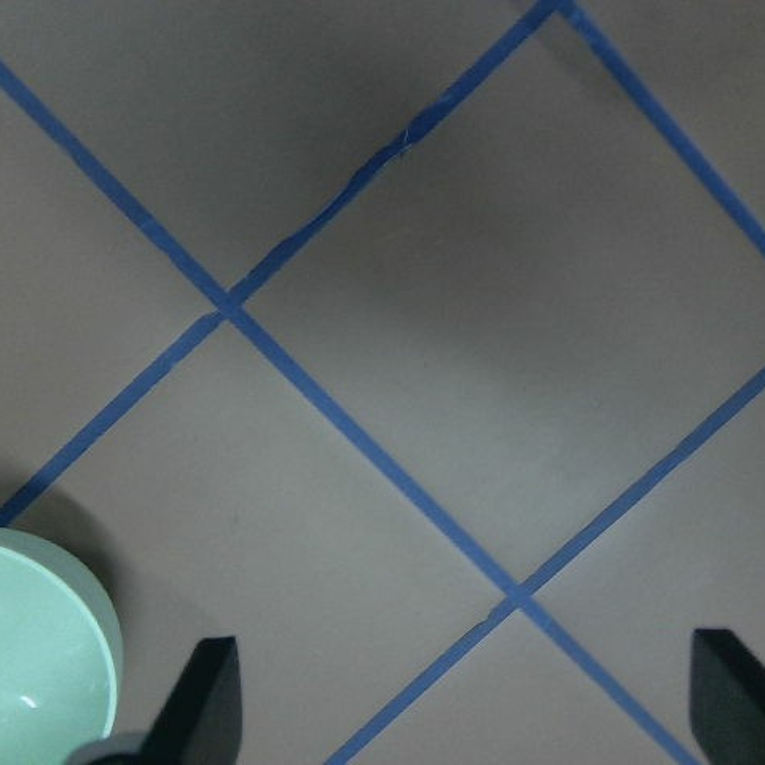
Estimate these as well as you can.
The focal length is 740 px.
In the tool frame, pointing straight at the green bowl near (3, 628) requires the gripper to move down.
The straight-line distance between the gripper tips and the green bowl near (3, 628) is 345 millimeters.
